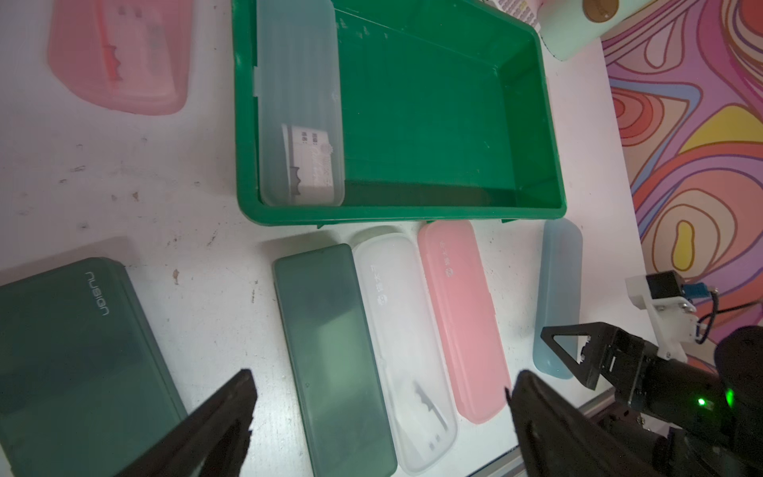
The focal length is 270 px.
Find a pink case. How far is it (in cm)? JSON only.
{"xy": [462, 300], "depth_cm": 30.2}
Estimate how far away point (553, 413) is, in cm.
7.3
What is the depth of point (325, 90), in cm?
25.8
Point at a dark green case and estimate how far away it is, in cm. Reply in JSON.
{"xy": [345, 421], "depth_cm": 22.2}
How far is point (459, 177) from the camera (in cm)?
34.3
